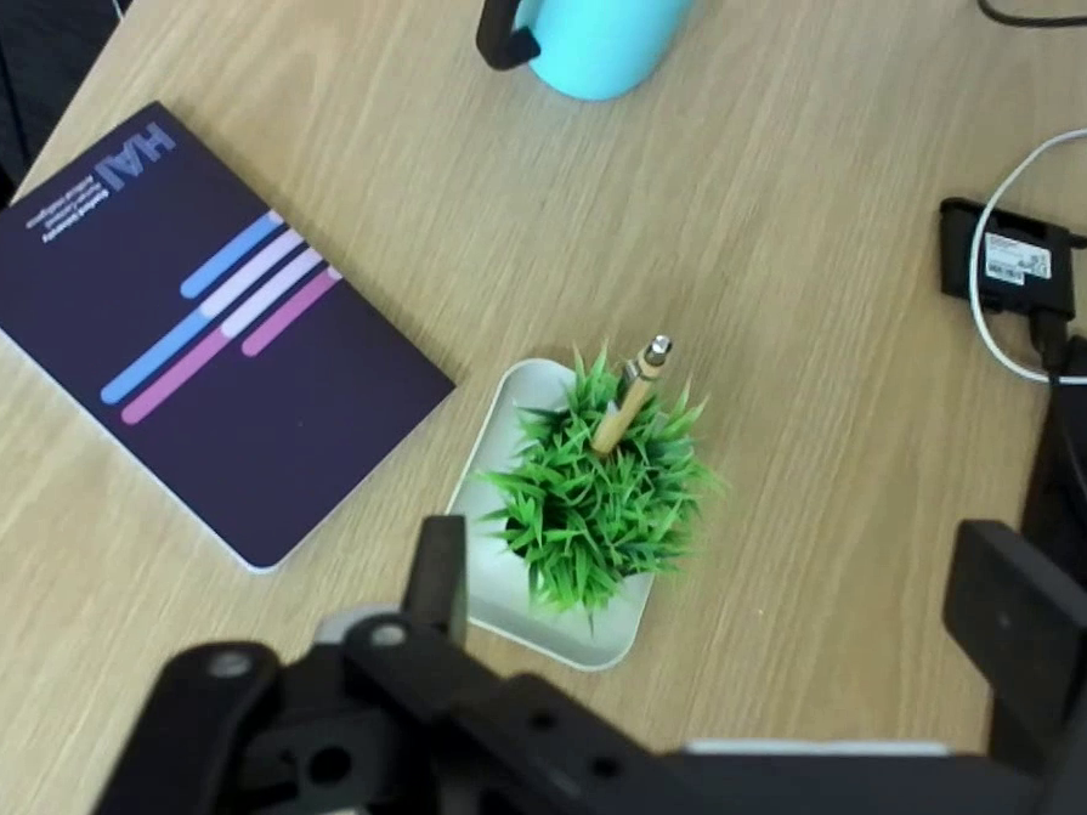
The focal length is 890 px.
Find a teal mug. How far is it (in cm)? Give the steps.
Position in the image: (593, 43)
Edges: (480, 49), (664, 49)
Size in the image = 664 − 480 = 184 px
Physical size ≈ 10.1 cm
Depth = focal length × physical size / size in the image = 890 × 10.1 / 184 = 48.9 cm
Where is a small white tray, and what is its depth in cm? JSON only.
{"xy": [533, 385], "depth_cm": 46.7}
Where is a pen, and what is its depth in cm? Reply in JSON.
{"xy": [641, 371], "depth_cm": 31.6}
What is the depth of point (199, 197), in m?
0.442
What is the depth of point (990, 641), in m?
0.147
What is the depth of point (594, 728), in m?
0.090
